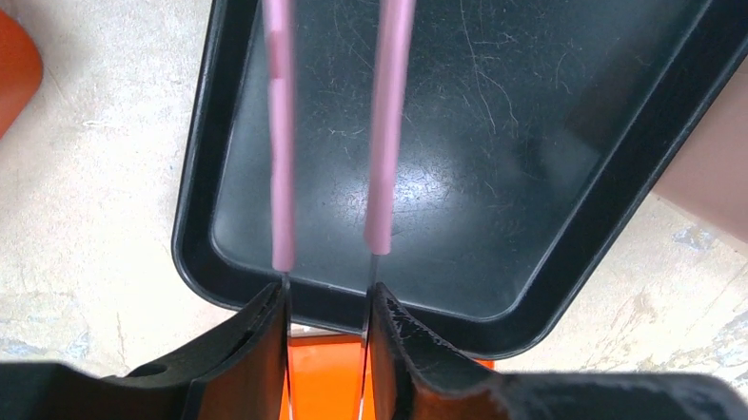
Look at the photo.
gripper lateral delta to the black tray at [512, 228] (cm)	right by 10.9
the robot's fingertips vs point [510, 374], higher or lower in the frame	higher
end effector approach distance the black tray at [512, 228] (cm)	8.8
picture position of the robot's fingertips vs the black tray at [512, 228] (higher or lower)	lower
